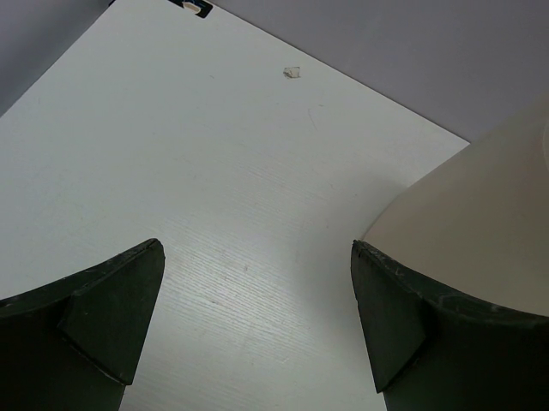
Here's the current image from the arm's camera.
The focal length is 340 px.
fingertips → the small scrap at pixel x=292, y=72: 42.1 cm
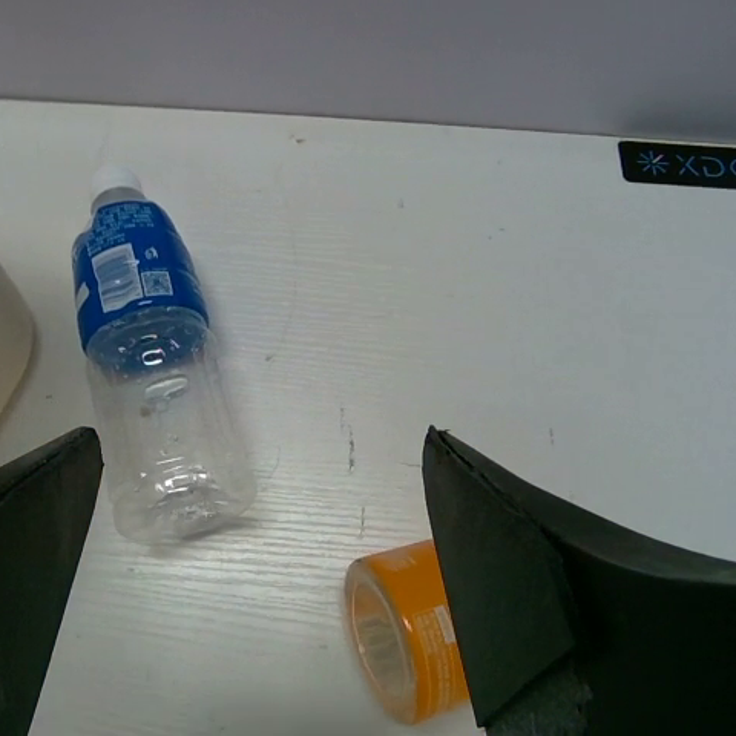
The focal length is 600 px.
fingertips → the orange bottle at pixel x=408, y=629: 10.9 cm
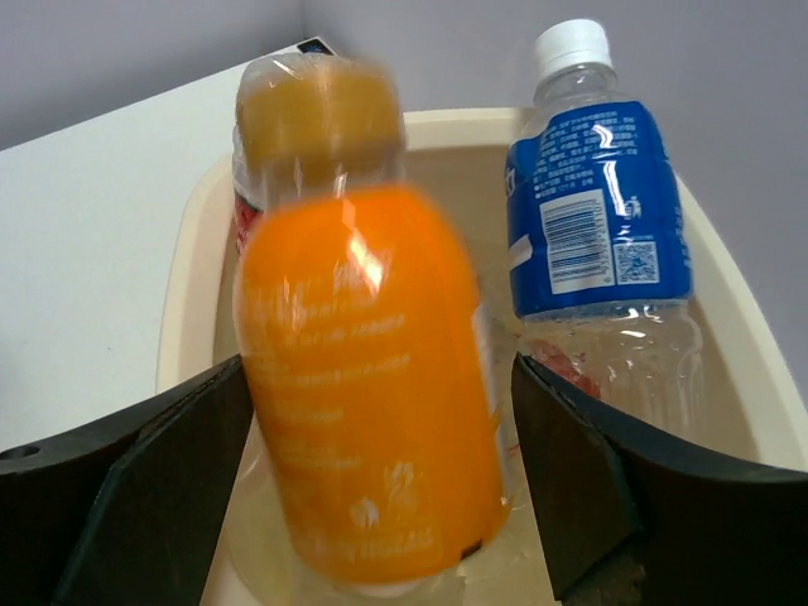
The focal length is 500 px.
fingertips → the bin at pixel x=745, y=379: 13.2 cm
